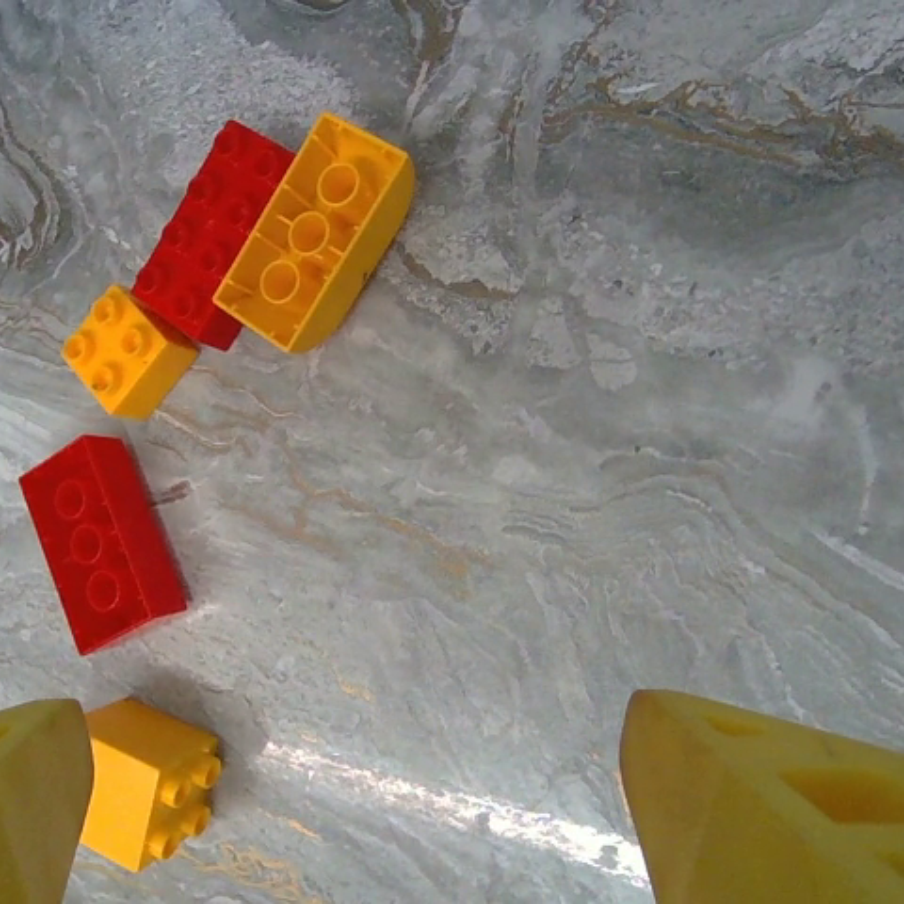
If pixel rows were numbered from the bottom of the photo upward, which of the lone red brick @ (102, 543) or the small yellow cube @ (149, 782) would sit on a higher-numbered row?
The lone red brick.
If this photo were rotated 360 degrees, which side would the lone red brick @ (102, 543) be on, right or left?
Left.
